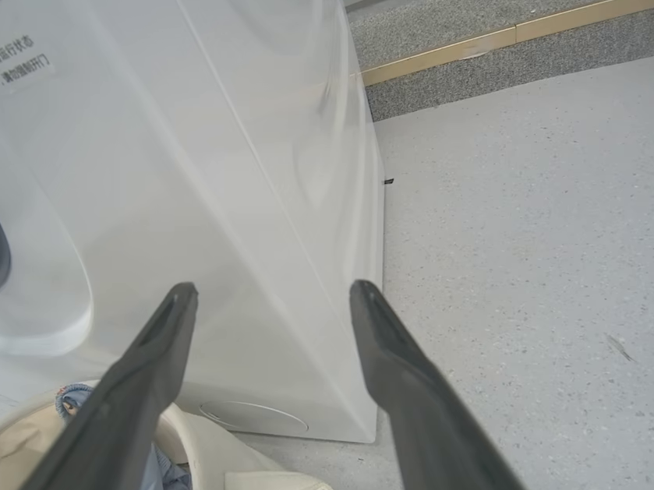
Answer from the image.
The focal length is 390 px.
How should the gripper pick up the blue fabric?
Pinch a loose fold and lift gently.

How far do you reckon point <298, 279> is from the raised kerb at <556, 29>? Give it in centimetres. Answer in JSON.
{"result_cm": 73.8}

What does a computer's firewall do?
Filters network traffic.

Tell me the distance from the viewpoint to point <127, 271>. Give it in centimetres. Answer in JSON.
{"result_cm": 19.8}

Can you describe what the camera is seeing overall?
Two dark gripper fingers reach in from the bottom of the view, over a large white appliance-like body standing on a pale speckled floor. A cream container with blue fabric in it sits at the lower left. A grey speckled ledge with a tan strip along it runs across the top right.

Depth to point <594, 174>, please. Give it in centimetres. Answer in JSON.
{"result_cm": 59.8}

which one is more distant point <298, 279> or the raised kerb at <556, 29>
Answer in JSON.
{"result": "raised kerb at <556, 29>"}

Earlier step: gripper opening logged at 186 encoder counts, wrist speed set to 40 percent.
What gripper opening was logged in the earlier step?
The gripper opening was logged at 186 encoder counts.

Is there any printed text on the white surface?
Yes, at the upper left.

